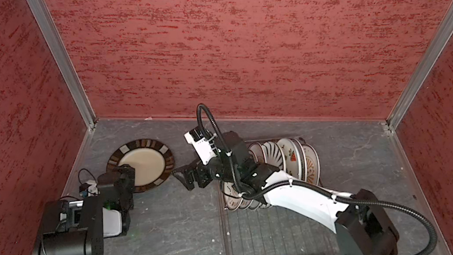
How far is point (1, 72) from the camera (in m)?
0.783
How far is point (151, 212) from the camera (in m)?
0.991
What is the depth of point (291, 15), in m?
0.946
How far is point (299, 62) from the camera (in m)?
1.079
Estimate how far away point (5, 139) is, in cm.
80.1
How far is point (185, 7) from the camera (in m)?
0.924
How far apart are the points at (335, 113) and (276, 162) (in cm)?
48.4
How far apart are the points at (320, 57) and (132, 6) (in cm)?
61.4
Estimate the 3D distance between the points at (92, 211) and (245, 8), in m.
0.706
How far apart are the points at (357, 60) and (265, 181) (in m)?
0.664
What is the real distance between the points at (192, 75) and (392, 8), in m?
0.657
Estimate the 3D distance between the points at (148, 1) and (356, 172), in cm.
86.5
